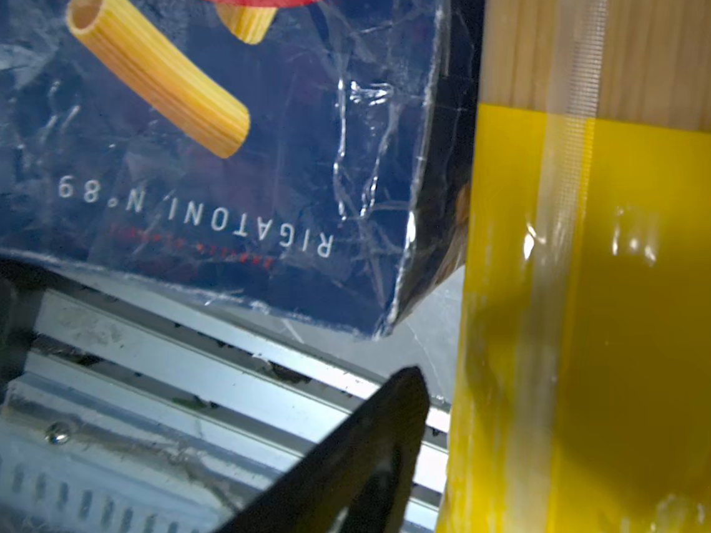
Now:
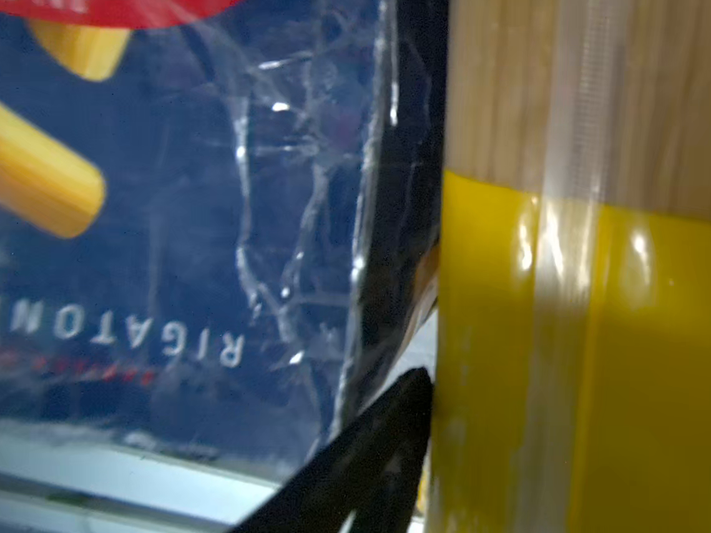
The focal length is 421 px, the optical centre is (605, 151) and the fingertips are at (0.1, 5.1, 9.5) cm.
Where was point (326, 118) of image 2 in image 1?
[400, 69]
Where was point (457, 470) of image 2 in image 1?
[480, 334]
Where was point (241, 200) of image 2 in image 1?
[339, 130]
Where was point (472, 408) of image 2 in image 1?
[492, 281]
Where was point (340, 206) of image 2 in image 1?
[406, 135]
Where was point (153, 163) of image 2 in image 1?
[283, 104]
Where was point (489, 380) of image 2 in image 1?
[505, 257]
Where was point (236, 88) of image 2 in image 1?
[341, 47]
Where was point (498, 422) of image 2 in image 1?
[511, 291]
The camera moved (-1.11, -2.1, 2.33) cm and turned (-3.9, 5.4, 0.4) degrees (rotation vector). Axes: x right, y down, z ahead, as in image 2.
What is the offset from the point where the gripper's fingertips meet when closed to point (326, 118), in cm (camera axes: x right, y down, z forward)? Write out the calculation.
Same point in image 1: (400, 69)
Lens distortion: small
With the camera's turn undone = (400, 69) rotated by (3.9, -5.4, -0.4) degrees = (344, 35)
Parallax in y = 35 - 118 = -83 px
Pixels from centre = 35 - 151 = -116 px
Depth = (focal length * move down - pixels from centre * move ahead) / parallax = (421 * (-2.1) - (-116) * 2.33) / (-83) = (-884.1 - (-270.28)) / (-83) = -613.82 / (-83) = 7.4 cm
Right of the camera = (x - centre x) * depth / focal length = (326 - 605) * 7.4 / 421 = -4.9 cm
Down from the camera = (y - centre y) * depth / focal length = (118 - 151) * 7.4 / 421 = -0.6 cm
From the fingertips = (right, down, depth) - fingertips = (-4.9, -0.6, 7.4) - (0.1, 5.1, 9.5) = (-5.0, -5.7, -2.1) cm
Would the fingertips close on that exact spot? no
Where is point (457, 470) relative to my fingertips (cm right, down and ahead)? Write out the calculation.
Same point in image 1: (480, 334)
Lens distortion: small
With the camera's turn undone = (480, 334) rotated by (3.9, -5.4, -0.4) degrees = (441, 307)
Parallax in y = 307 - 470 = -163 px
Pixels from centre = 307 - 151 = 156 px
Depth = (focal length * move down - pixels from centre * move ahead) / parallax = (421 * (-2.1) - 156 * 2.33) / (-163) = (-884.1 - 363.48) / (-163) = -1247.58 / (-163) = 7.7 cm
Right of the camera: about -2.7 cm
Down from the camera: about 5.4 cm
From the fingertips = (right, down, depth) - fingertips = (-2.7, 5.4, 7.7) - (0.1, 5.1, 9.5) = (-2.8, 0.3, -1.8) cm
Would the fingertips close on that exact spot? maybe
